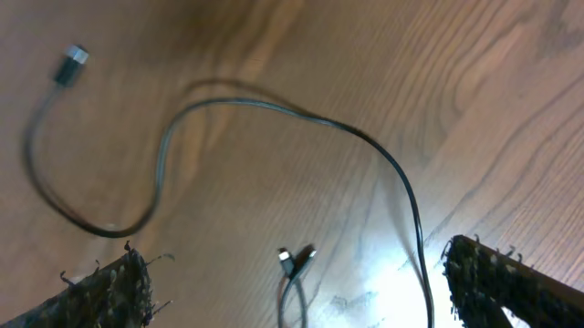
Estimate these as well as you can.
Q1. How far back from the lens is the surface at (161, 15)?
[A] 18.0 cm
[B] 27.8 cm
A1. [B] 27.8 cm

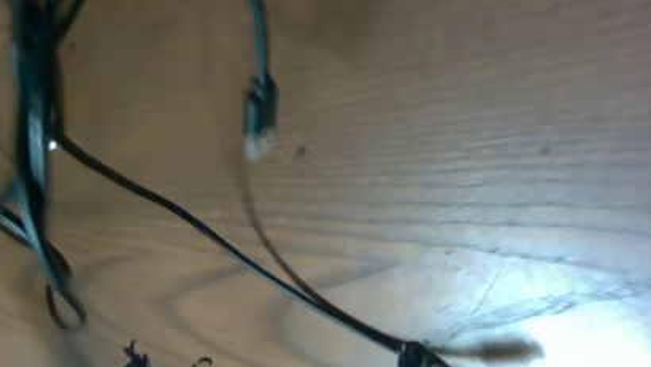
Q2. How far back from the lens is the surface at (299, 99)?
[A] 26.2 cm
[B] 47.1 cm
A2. [A] 26.2 cm

